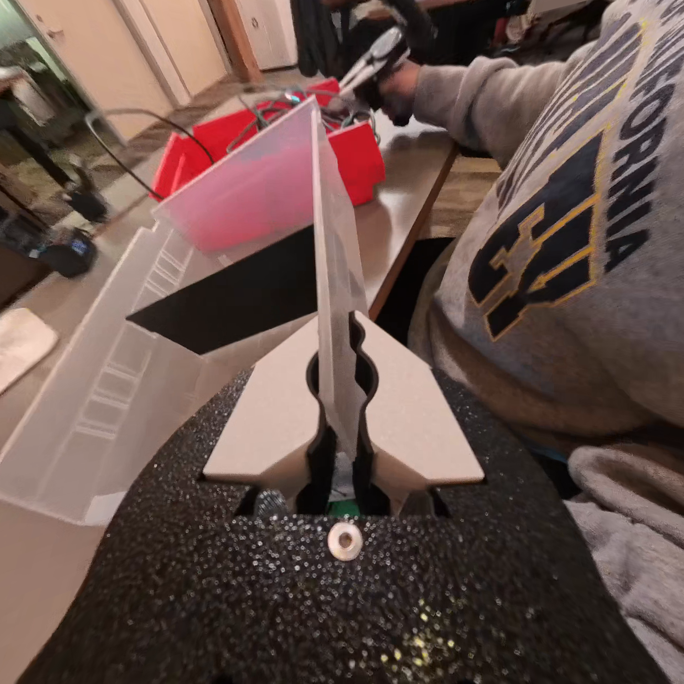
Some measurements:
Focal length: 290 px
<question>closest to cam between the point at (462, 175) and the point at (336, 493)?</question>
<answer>the point at (336, 493)</answer>
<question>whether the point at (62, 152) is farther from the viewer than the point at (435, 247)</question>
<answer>yes</answer>
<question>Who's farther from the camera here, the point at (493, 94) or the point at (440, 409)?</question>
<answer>the point at (493, 94)</answer>
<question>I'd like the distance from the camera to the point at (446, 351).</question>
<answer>33.9 centimeters</answer>
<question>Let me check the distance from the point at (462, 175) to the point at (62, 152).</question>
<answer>490.6 centimeters</answer>
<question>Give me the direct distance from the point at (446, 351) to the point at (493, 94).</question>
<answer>35.1 centimeters</answer>
